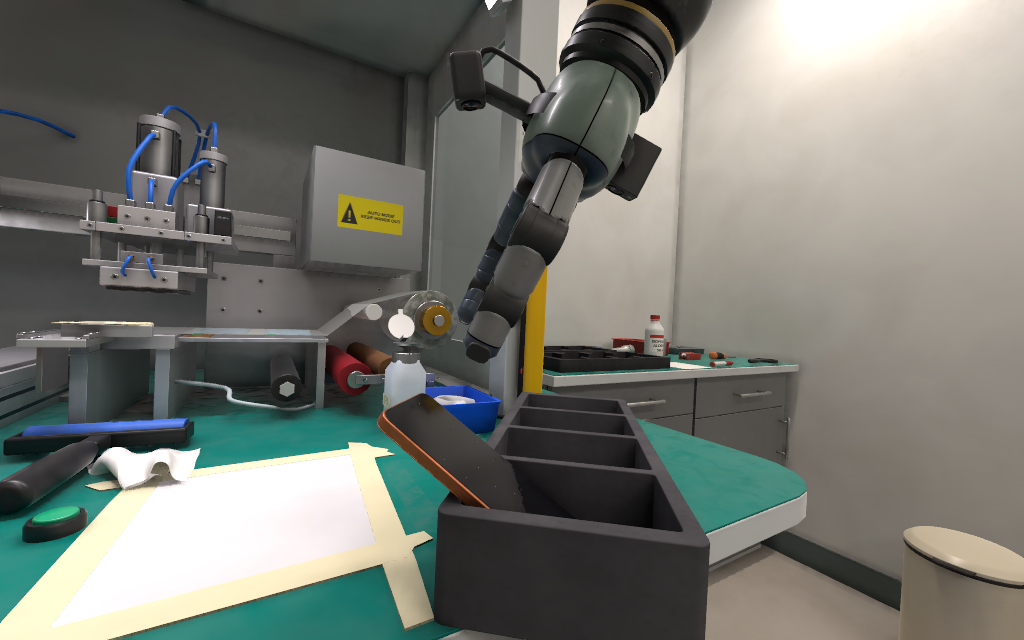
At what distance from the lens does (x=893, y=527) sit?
1405 mm

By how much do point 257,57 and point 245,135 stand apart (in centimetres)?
20.1

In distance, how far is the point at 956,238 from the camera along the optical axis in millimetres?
1299

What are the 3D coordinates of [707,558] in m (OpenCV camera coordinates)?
(0.095, 0.115, 0.196)

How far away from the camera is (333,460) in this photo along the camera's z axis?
1.424ft

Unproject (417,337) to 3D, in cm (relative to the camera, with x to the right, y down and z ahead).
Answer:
(-17.4, 3.2, 74.3)

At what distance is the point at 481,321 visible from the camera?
0.181 m

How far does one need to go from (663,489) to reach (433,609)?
152mm

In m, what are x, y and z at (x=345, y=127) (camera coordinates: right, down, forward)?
(-0.465, -0.537, 1.128)

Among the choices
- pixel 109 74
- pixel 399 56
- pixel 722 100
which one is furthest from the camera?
pixel 722 100

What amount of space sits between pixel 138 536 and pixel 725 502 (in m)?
0.470

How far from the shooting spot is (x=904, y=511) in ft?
4.534

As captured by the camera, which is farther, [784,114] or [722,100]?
[722,100]

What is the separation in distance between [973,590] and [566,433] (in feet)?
4.614

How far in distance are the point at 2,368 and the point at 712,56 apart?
2663mm

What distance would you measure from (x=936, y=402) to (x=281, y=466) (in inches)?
73.61

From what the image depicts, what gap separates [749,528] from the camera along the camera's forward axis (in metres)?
0.357

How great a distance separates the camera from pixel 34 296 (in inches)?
32.85

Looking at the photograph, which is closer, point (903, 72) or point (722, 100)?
point (903, 72)

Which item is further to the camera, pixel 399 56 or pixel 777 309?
pixel 777 309

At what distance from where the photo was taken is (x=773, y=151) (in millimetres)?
1785

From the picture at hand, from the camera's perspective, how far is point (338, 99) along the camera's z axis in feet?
3.663

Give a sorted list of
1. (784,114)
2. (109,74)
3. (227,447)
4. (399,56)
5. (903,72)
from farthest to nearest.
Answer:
(784,114) > (903,72) > (399,56) > (109,74) > (227,447)
